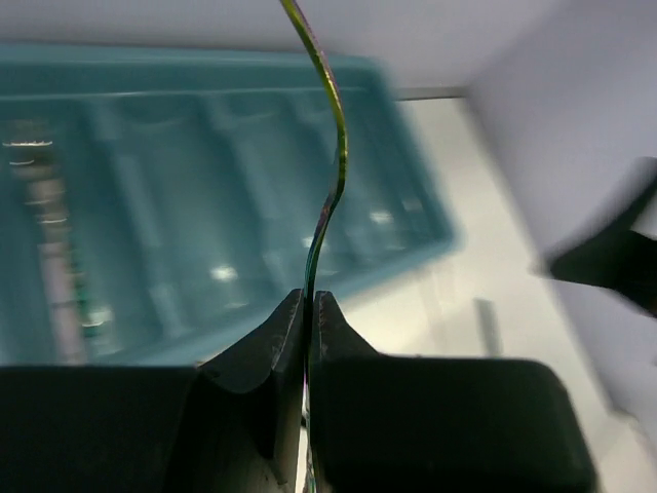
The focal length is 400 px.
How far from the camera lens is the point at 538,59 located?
74.2cm

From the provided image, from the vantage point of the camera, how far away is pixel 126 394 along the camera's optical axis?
33mm

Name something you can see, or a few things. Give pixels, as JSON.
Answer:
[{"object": "thin iridescent utensil", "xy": [343, 154]}]

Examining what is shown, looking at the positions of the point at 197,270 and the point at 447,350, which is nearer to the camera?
the point at 197,270

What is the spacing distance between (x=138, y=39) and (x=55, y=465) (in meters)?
0.46

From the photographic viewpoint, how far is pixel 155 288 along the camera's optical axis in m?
0.37

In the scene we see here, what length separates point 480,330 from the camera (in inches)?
25.29

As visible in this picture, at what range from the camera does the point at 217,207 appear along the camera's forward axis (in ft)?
1.51

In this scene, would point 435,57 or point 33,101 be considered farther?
point 435,57

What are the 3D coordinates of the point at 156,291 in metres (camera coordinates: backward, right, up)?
(-0.367, -0.154, -0.035)

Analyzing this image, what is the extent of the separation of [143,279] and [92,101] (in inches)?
7.11

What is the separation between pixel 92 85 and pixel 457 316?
1.830 ft

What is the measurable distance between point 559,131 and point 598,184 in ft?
0.39

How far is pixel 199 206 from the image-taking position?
1.482 ft

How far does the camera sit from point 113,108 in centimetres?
39.5

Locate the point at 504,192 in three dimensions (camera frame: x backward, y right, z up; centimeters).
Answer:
(-80.6, 36.3, 12.1)

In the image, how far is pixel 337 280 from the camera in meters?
0.43

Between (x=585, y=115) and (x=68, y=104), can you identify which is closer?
(x=68, y=104)
